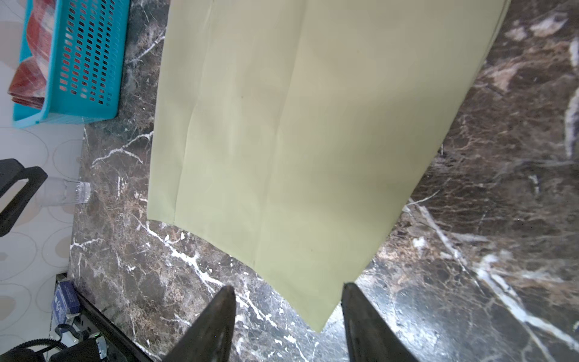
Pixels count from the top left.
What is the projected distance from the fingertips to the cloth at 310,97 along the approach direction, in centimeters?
15.6 centimeters
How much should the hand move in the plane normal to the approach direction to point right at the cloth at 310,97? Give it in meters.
right 0.024 meters, up 0.065 meters
